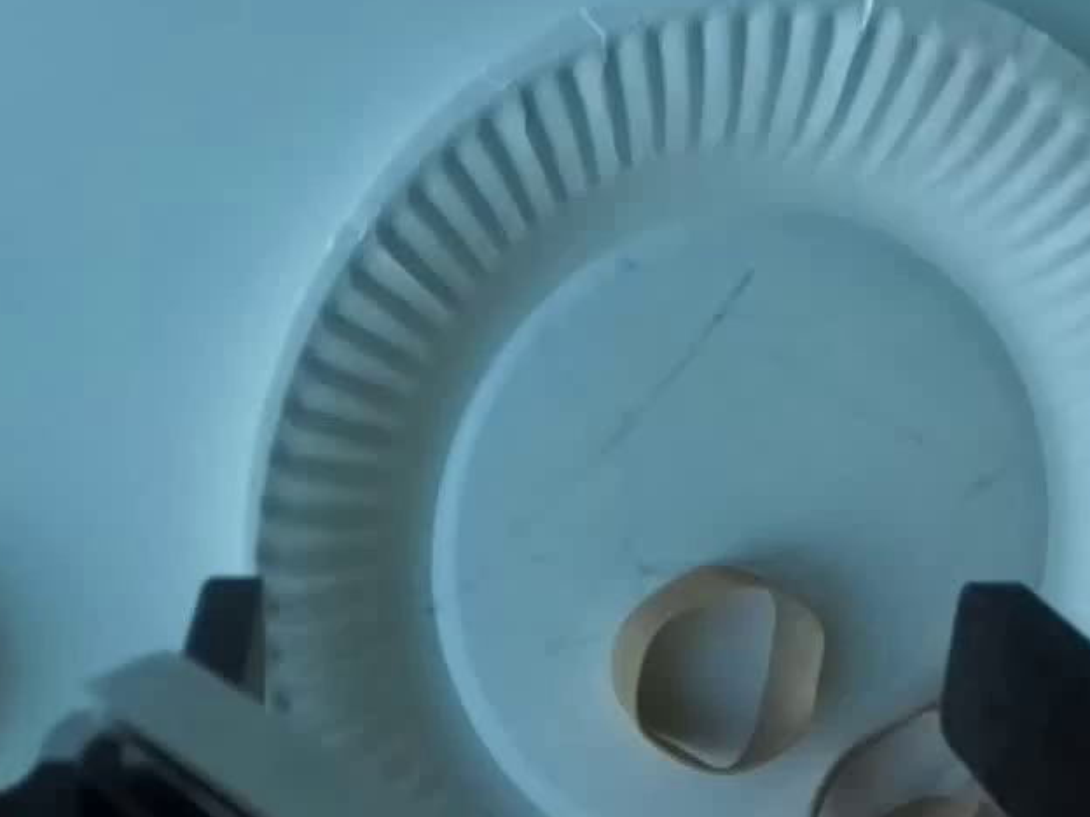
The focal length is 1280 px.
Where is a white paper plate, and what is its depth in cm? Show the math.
Pixel: (771, 311)
Edge pixels: (518, 60), (882, 721)
Apparent span = √((882 − 518)² + (721 − 60)²) = 755 px
Real span ≈ 16.1 cm
Depth = focal length × real span / apparent span = 1280 × 16.1 / 755 = 27.3 cm
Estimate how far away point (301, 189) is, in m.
0.241
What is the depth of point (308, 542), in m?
0.244
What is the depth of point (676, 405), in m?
0.262
